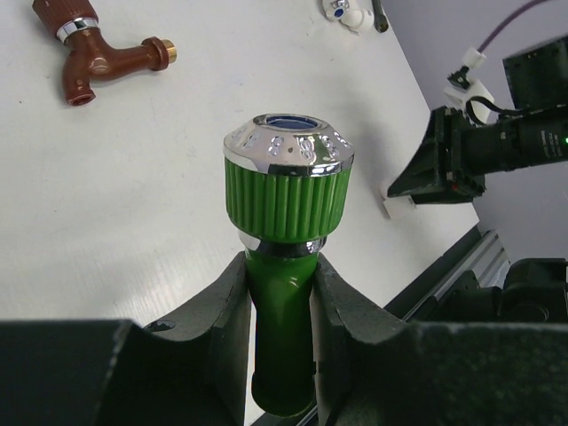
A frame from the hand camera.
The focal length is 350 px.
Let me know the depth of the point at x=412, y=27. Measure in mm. about 734 millimetres
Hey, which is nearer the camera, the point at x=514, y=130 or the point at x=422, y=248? the point at x=514, y=130
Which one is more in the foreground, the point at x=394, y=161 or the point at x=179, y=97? the point at x=179, y=97
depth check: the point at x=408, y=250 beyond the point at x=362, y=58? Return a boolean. false
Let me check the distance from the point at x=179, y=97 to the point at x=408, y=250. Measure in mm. about 361 millimetres
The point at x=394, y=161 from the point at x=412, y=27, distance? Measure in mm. about 378 millimetres
